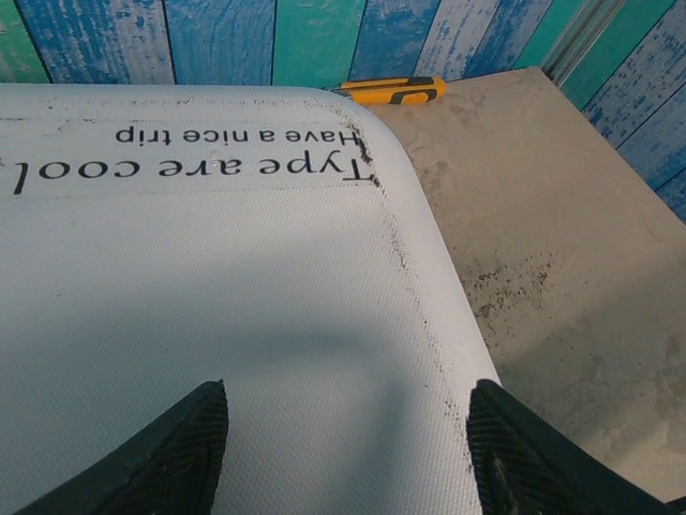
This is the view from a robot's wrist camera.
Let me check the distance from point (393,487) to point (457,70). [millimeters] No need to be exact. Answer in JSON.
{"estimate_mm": 563}
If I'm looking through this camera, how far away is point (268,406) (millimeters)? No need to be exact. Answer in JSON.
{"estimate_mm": 114}
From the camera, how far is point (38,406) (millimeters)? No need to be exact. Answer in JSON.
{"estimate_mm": 105}
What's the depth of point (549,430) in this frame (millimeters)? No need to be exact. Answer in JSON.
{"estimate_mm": 69}
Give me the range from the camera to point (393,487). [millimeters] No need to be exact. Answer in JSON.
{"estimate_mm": 107}
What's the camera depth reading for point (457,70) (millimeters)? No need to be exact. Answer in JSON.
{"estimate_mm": 556}
